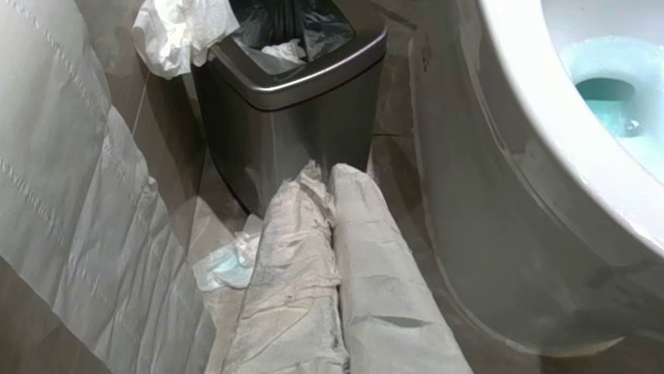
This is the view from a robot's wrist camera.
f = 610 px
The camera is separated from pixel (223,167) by 83.2 cm.
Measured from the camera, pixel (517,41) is 47.6 cm away.
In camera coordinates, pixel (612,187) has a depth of 40.5 cm.
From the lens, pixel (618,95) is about 70.6 cm away.
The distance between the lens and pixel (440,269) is 83.7 cm.
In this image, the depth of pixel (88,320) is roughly 24.6 cm.
